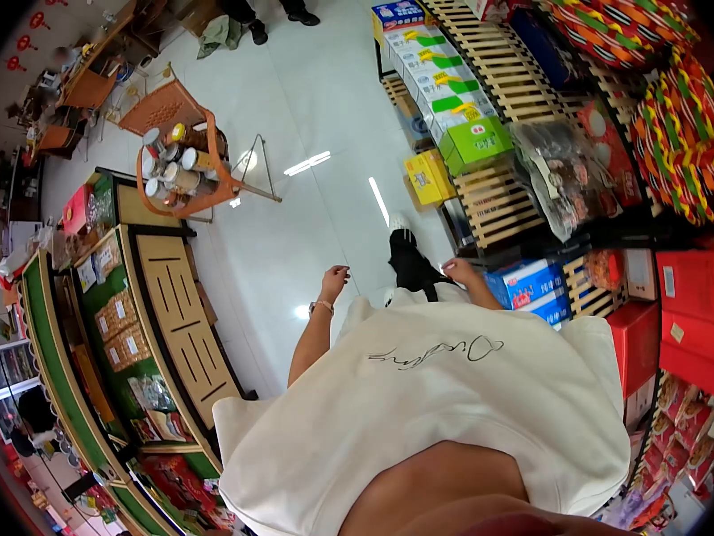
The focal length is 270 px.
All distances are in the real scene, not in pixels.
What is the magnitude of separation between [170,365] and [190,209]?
0.769 m

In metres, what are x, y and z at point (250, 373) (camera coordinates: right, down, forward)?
(-0.714, 0.698, 1.634)

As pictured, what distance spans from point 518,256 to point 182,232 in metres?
1.860

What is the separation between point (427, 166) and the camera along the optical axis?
1.160 metres

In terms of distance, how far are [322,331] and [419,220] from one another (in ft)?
3.293

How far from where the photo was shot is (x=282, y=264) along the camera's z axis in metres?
1.580

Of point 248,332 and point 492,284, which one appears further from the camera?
point 248,332

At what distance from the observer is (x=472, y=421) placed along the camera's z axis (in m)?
0.171

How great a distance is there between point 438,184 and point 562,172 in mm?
648

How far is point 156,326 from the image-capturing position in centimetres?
103.4

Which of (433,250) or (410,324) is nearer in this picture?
(410,324)

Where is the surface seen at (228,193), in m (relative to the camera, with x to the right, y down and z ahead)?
(-0.580, -0.336, 1.108)

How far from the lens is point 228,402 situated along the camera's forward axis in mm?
287

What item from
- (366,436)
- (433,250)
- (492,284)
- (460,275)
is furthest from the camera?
(433,250)

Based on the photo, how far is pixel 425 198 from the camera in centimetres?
115.5

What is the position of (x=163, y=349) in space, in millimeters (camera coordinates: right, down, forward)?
(-918, 385, 1015)

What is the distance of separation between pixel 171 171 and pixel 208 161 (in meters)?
0.165

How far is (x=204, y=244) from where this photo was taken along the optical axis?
1.624 metres

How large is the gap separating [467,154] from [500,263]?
0.419 m

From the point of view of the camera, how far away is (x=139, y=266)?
1070mm

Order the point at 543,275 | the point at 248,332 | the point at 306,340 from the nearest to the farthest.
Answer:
the point at 306,340 → the point at 543,275 → the point at 248,332

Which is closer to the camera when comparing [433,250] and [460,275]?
[460,275]

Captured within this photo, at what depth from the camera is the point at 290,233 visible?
1528 mm
